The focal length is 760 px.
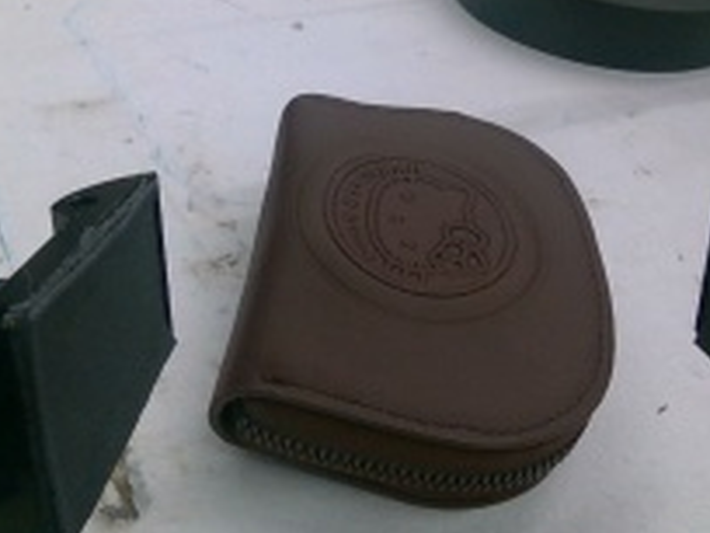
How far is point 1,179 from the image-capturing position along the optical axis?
0.781 ft

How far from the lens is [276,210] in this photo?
0.18 metres

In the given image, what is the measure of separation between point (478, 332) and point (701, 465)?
6.7 cm

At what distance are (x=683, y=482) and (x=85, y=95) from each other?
0.23m

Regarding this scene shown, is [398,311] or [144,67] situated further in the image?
[144,67]

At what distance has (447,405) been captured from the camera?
0.508 feet

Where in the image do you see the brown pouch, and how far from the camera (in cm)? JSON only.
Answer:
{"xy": [415, 301], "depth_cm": 16.9}

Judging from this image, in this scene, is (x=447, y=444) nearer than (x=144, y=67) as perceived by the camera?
Yes

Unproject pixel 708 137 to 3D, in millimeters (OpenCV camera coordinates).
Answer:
(142, -52, 297)

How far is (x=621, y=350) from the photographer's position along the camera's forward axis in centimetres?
20.8

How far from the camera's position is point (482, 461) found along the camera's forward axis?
0.15 m

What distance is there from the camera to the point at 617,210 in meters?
0.26

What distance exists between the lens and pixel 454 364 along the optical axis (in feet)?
0.53

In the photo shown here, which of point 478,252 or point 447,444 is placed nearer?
point 447,444

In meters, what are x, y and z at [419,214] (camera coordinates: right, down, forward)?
(0.016, -0.013, 0.187)

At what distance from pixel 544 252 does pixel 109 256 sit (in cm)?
12.3

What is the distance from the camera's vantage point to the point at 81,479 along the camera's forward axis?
7.9cm

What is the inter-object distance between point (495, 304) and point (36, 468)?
11.7 centimetres
